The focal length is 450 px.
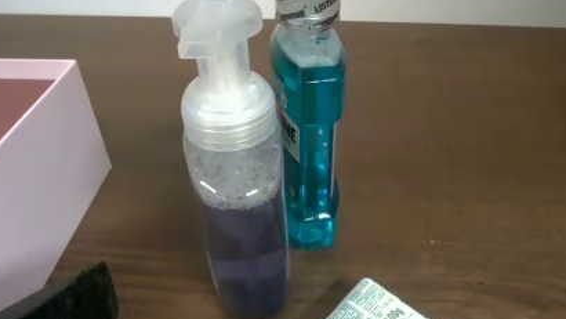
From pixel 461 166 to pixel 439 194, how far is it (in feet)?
0.136

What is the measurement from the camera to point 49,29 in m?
0.577

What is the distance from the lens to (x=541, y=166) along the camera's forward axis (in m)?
0.343

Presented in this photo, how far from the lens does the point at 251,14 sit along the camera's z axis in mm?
175

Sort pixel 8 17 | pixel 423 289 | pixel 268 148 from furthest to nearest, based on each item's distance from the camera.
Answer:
pixel 8 17 → pixel 423 289 → pixel 268 148

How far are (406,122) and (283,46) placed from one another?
214 millimetres

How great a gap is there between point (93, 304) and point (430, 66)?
46.0cm

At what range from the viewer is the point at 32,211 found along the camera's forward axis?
272mm

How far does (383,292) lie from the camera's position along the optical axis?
230 millimetres

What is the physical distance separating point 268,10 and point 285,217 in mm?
427

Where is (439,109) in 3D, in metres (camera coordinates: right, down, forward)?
(0.150, -0.047, 0.413)

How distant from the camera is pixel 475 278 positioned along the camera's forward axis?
26.8 centimetres

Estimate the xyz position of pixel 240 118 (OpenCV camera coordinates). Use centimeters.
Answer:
(-1.7, -1.7, 18.5)

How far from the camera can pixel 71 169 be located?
309mm

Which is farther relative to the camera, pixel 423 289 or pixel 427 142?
pixel 427 142

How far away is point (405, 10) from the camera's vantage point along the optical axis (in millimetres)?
568

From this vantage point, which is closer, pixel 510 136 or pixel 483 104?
pixel 510 136

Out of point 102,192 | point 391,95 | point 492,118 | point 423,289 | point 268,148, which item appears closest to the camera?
point 268,148

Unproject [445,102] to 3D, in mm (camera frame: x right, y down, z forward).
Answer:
(159, -55, 421)

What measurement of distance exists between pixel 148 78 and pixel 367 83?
0.747 feet

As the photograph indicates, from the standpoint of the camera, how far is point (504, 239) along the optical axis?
290 mm

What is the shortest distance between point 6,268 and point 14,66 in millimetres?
132
